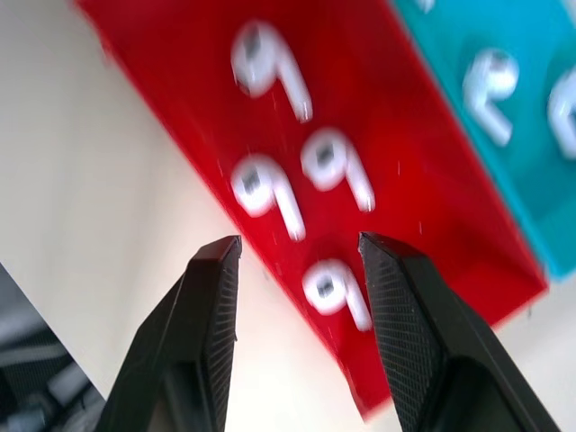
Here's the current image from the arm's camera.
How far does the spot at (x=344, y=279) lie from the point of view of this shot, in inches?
The depth of the spot at (x=344, y=279) is 5.9 in.
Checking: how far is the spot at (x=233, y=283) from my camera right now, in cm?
Measured from the camera, the spot at (x=233, y=283) is 8.7 cm away.
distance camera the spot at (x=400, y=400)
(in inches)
The depth of the spot at (x=400, y=400) is 2.9 in.
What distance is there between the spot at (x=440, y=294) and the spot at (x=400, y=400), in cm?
Taking depth into account, the spot at (x=440, y=294) and the spot at (x=400, y=400) are 2.5 cm apart.
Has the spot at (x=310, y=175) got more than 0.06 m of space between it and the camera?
yes
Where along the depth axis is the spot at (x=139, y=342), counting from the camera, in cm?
Along the camera's viewing axis, the spot at (x=139, y=342) is 6.3 cm out.
